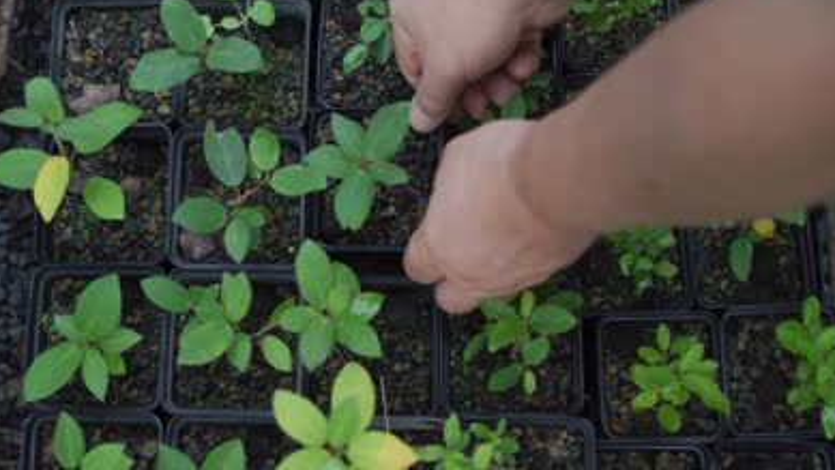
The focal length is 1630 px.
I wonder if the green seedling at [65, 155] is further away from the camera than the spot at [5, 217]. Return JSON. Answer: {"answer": false}
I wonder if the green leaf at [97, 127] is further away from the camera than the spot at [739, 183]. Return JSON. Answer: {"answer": true}
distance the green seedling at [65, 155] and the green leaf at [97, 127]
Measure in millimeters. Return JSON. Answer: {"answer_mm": 79}
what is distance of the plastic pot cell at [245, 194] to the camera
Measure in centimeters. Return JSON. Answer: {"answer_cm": 92.1}
